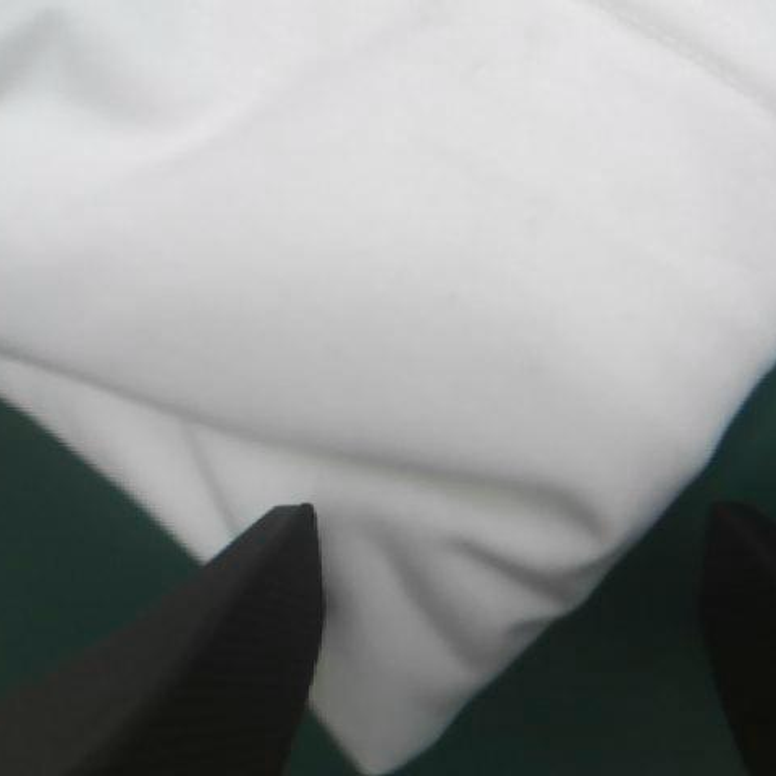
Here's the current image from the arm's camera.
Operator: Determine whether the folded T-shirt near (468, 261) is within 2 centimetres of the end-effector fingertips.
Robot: no
